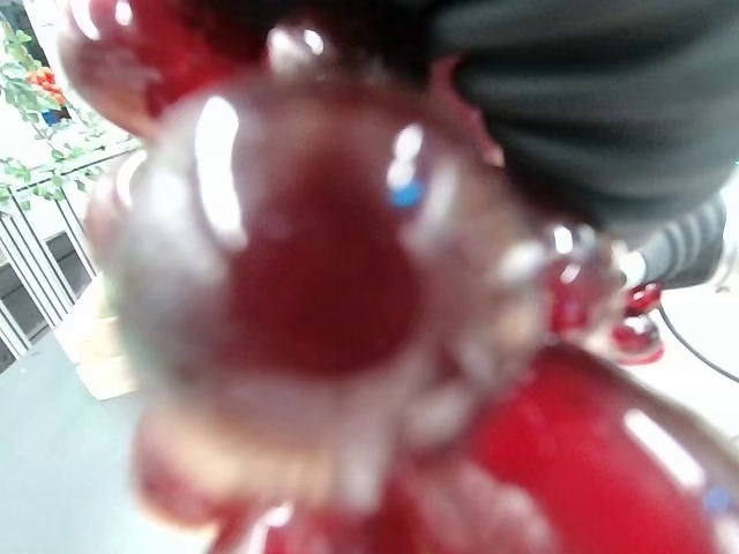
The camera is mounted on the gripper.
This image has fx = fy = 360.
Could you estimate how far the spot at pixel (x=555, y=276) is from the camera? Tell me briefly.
The spot at pixel (x=555, y=276) appears at a camera distance of 0.064 metres.
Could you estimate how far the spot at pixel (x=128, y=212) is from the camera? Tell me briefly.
The spot at pixel (x=128, y=212) appears at a camera distance of 0.062 metres.
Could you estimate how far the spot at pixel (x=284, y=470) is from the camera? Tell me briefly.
The spot at pixel (x=284, y=470) appears at a camera distance of 0.067 metres.
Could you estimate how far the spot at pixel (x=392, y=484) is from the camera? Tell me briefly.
The spot at pixel (x=392, y=484) appears at a camera distance of 0.061 metres.
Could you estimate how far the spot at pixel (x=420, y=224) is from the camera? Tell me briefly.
The spot at pixel (x=420, y=224) appears at a camera distance of 0.060 metres.
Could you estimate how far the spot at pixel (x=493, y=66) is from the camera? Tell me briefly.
The spot at pixel (x=493, y=66) appears at a camera distance of 0.051 metres.
